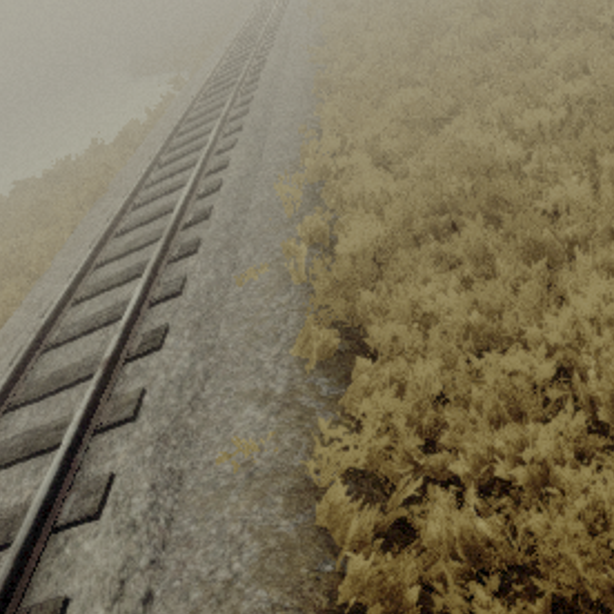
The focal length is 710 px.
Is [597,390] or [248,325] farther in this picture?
[248,325]

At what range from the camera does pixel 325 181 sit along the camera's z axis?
10.8 m

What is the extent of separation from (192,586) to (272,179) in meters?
8.03

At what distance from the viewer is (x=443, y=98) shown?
11.4m

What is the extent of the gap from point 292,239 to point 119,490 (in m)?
3.92

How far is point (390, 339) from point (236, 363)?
1.53 meters

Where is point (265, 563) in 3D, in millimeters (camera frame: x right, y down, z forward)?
(-261, 1627, 4339)

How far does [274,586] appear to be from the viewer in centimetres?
418

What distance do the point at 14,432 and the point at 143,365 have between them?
153cm

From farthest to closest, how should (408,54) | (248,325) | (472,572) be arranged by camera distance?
(408,54)
(248,325)
(472,572)

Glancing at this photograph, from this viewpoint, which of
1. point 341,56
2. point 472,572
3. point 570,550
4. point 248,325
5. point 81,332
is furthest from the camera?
point 341,56

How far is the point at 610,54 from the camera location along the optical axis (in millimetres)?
10109

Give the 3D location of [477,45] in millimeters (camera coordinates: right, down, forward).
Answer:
(3167, -4793, 13836)

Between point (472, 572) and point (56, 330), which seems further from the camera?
point (56, 330)

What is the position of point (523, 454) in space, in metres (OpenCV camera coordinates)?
(1.35, 0.93, 4.36)

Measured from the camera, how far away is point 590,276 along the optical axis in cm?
535

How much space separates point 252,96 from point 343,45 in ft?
9.23

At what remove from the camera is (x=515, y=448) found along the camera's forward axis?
4634 mm

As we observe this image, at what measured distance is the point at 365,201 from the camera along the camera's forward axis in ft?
30.7

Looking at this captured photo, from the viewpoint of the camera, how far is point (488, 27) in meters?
13.3

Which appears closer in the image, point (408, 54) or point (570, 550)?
point (570, 550)

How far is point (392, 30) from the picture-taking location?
17687 mm
